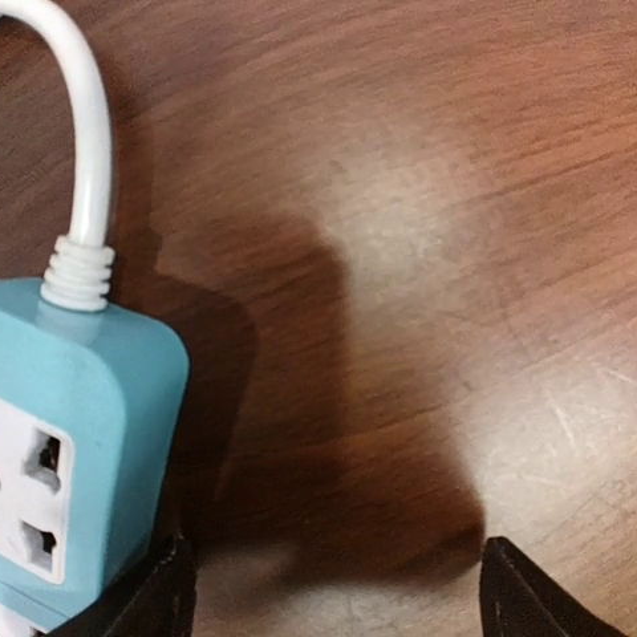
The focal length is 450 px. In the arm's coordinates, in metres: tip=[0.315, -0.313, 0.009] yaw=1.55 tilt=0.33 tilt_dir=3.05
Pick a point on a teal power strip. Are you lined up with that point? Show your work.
Teal power strip: at (29, 438)
Going straight down, the gripper lands at: (336, 555)
Error right in the picture ≈ -0.047 m
Error up in the picture ≈ 0.040 m
Picture right, in the arm's axes = (cos(yaw), sin(yaw)) = (cos(1.55), sin(1.55)) = (0.021, 1.000)
Picture up, in the arm's axes = (-sin(yaw), cos(yaw)) = (-1.000, 0.021)
Move = error right × picture right + error up × picture up = -0.047 × (0.021, 1.000) + 0.040 × (-1.000, 0.021) = (-0.041, -0.046) m
New position = tip + move = (0.315, -0.313) + (-0.041, -0.046) = (0.274, -0.359) m
Length of the move = √((-0.041)² + (-0.046)²) = 0.062 m
Lined up (within 0.02 m)? 0.062 ≥ 0.02, so no
